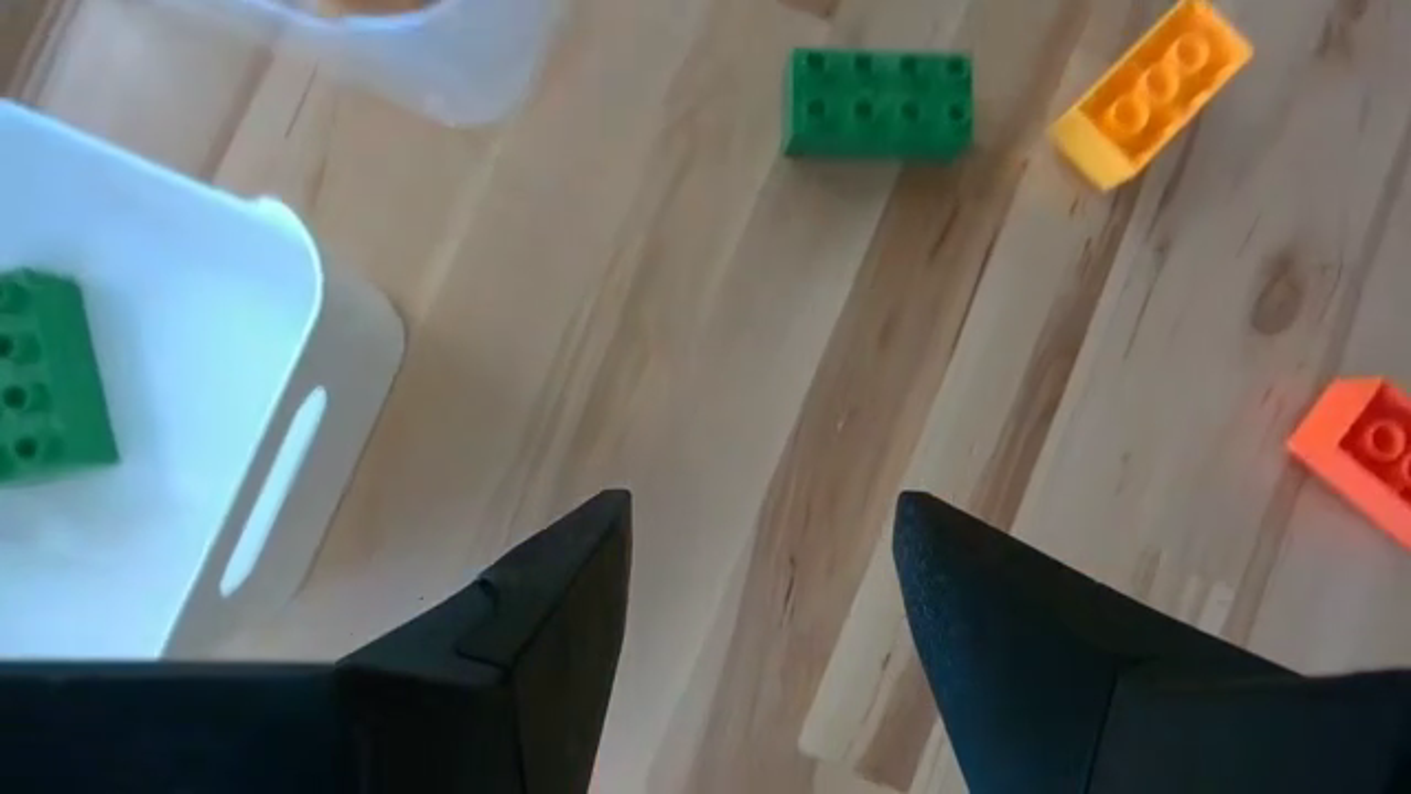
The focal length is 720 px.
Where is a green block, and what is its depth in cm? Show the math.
Pixel: (49, 382)
Edges: (59, 276), (59, 475)
Size in the image = 475 - 276 = 199 px
Physical size ~ 6.7 cm
Depth = focal length * physical size / size in the image = 720 * 6.7 / 199 = 24.2 cm
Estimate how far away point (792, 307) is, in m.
0.257
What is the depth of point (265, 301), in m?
0.245
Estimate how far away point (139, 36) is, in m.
0.248
